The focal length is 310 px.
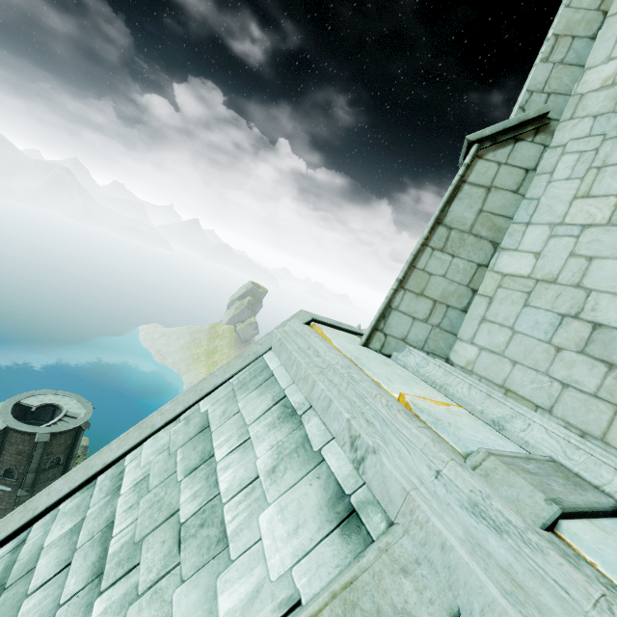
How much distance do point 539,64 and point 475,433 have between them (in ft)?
16.5

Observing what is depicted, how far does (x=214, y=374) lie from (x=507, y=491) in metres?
4.47

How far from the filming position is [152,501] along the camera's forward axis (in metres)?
3.70

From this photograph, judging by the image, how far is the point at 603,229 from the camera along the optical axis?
11.2 feet

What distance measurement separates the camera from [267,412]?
3.98 m

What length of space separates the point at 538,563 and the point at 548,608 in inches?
7.3

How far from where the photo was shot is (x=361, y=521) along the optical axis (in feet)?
7.84

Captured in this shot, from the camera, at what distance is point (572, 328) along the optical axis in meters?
3.38

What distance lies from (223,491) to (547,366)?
151 inches

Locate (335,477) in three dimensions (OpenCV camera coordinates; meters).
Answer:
(0.25, 1.52, 2.78)

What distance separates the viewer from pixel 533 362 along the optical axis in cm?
361

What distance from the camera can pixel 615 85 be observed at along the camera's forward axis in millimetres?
3727

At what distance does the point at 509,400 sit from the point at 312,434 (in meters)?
2.35

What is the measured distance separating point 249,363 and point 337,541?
3166mm

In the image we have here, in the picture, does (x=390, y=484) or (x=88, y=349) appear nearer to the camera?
(x=390, y=484)

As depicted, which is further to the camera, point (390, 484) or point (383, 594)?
point (390, 484)

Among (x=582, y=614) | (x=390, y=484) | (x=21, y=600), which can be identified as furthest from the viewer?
(x=21, y=600)

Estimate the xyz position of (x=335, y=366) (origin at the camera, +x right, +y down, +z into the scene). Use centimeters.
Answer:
(33, 73, 387)

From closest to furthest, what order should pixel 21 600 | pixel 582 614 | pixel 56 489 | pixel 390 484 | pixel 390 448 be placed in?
1. pixel 582 614
2. pixel 390 484
3. pixel 390 448
4. pixel 21 600
5. pixel 56 489

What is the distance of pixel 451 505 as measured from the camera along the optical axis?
6.93ft

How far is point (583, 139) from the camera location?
3.85 meters

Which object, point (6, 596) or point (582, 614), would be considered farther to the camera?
point (6, 596)

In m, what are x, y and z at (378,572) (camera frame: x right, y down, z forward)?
(0.47, 1.77, 2.07)
